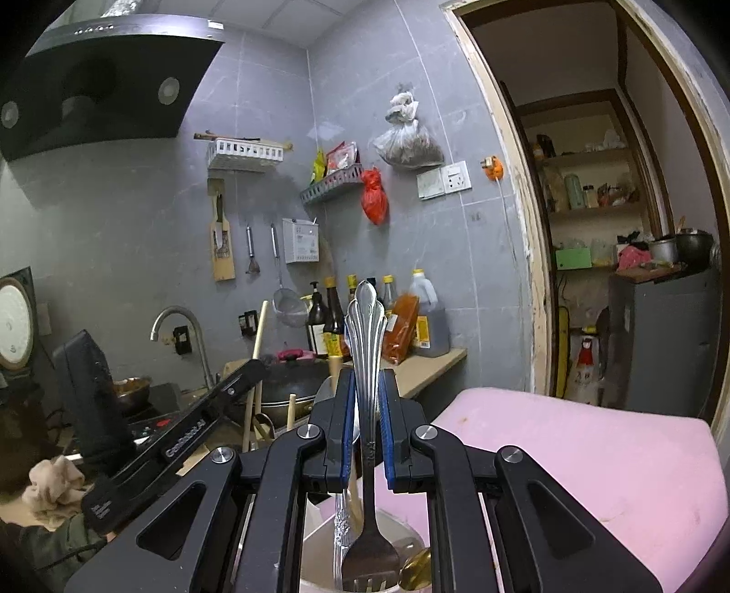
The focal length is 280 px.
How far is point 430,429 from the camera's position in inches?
3.12

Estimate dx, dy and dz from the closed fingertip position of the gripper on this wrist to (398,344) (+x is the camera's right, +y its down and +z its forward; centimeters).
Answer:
(10.2, 7.5, 65.6)

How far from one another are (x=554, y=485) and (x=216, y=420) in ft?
0.538

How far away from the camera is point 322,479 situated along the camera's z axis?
6.5 centimetres

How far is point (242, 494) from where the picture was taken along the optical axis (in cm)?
6.2

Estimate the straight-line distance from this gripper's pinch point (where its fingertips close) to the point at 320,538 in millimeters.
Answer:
116

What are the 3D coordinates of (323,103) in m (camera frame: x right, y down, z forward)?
(-0.176, -0.914, 1.026)

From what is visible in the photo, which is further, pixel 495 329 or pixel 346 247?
pixel 346 247

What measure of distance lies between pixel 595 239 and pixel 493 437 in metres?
1.835

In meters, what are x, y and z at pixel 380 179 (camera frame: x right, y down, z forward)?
(0.063, -0.425, 0.886)

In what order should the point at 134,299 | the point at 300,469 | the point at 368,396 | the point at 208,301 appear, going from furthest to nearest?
the point at 208,301, the point at 134,299, the point at 368,396, the point at 300,469

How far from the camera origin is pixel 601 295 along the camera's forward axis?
4.475ft

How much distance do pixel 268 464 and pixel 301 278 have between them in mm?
995

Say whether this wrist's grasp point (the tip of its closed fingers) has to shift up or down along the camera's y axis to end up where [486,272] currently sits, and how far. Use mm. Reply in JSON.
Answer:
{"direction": "up", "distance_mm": 126}

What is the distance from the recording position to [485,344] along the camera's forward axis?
0.758 m

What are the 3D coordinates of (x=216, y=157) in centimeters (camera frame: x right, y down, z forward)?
(-45.1, -45.9, 69.9)

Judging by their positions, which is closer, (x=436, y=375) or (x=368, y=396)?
(x=368, y=396)

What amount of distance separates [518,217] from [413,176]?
35.9cm

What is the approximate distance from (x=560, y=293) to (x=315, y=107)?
1885 mm

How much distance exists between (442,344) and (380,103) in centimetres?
87.4

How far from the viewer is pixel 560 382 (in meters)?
1.365

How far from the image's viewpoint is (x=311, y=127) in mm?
1081

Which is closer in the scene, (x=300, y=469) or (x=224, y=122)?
(x=300, y=469)

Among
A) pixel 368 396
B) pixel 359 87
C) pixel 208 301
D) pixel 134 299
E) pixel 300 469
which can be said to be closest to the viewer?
pixel 300 469

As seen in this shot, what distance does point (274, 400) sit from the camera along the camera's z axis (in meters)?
0.549

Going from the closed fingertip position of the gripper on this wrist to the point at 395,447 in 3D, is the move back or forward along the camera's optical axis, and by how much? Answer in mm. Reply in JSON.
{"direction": "back", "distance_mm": 54}

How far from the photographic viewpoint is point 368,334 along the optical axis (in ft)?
0.419
